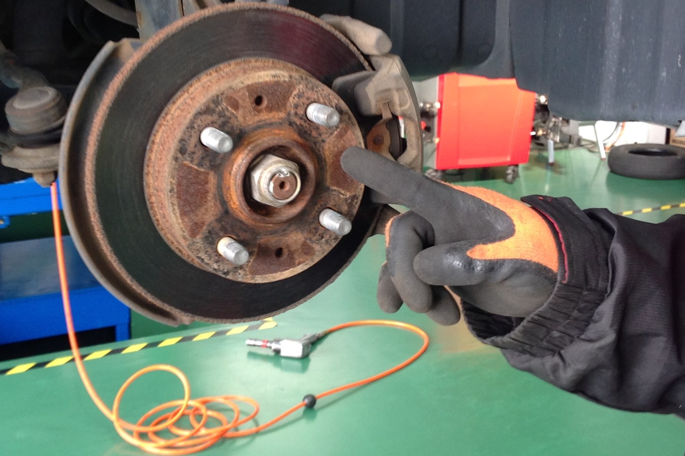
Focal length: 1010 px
Q1. how wide would u say the gray work glove located at <457, 246> is
1. 186 millimetres 2. 96 millimetres
A1. 2

Q2. Which is nearer to the camera, would you say: the gray work glove located at <457, 246> or the coiled orange cable located at <194, 411>?
1. the coiled orange cable 2. the gray work glove
A2. 2

Q3. Verify: width of the jacket cuff located at <565, 292> > 300 millimetres?
1. Yes 2. No
A3. 2

